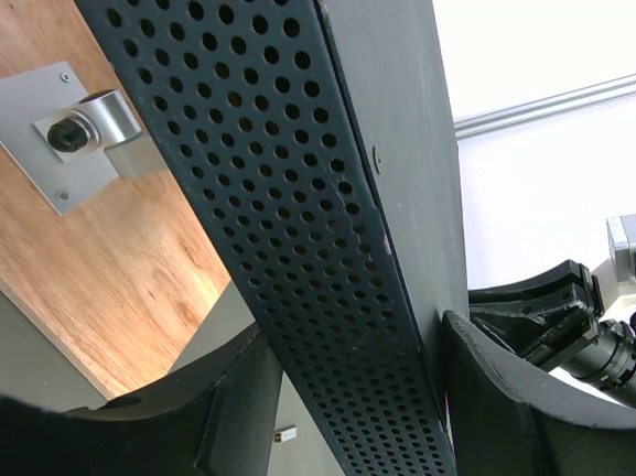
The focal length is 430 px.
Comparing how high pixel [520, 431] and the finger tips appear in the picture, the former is lower.
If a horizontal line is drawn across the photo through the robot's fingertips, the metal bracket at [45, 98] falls above it.
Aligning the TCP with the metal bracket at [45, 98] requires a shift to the left.
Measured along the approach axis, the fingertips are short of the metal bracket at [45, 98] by 0.241 m.
